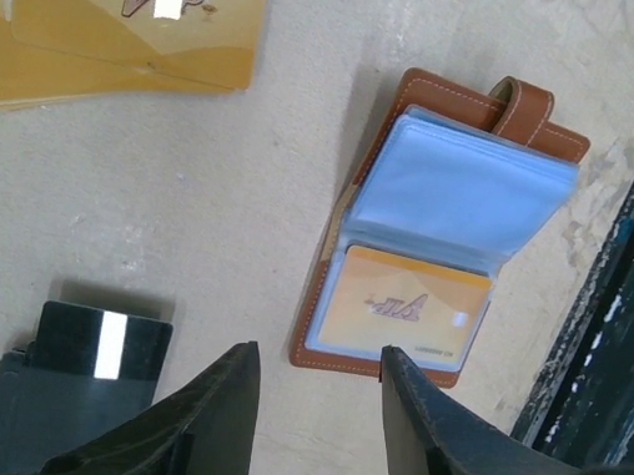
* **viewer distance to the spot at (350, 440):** 31 cm
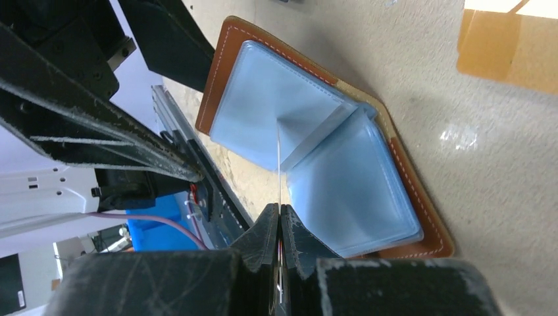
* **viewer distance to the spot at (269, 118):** 16 cm
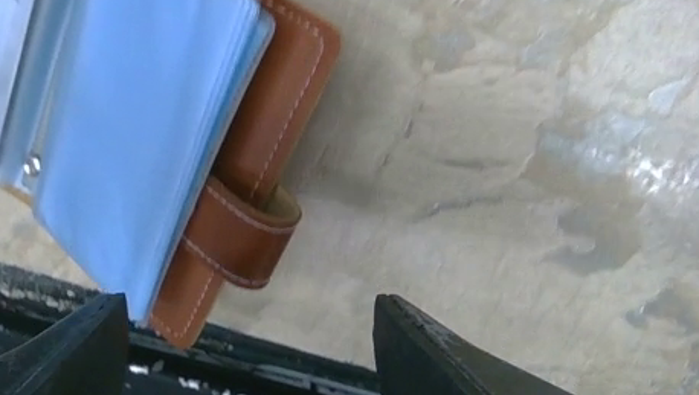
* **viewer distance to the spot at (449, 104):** 18 cm
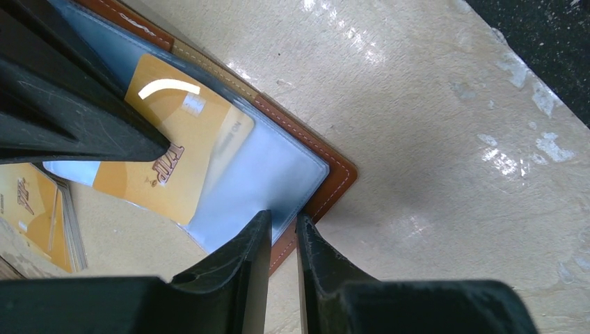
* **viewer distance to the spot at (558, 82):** 11 cm
